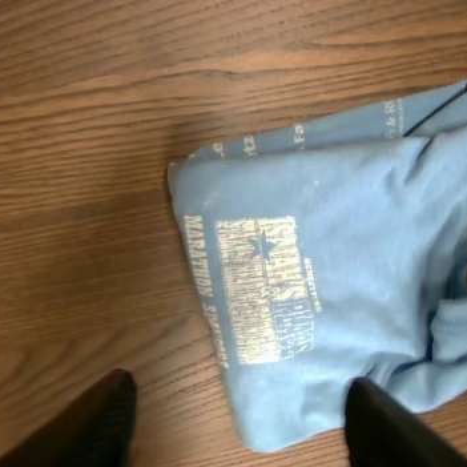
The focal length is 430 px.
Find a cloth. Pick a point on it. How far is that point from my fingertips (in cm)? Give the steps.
Where the fingertips would meet: at (239, 393), depth ≈ 9.5 cm
Cloth: at (343, 210), depth ≈ 26.4 cm
Forward = object depth - fingertip depth = 26.4 - 9.5 = 16.9 cm
Right of the fingertips ≈ 6.2 cm
Down from the fingertips ≈ -5.2 cm
Distance = √(forward² + right² + down²) = √(16.9² + 6.2² + (-5.2)²) = 18.7 cm
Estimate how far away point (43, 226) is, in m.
0.282
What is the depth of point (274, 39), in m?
0.268
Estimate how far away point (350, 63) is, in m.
0.277
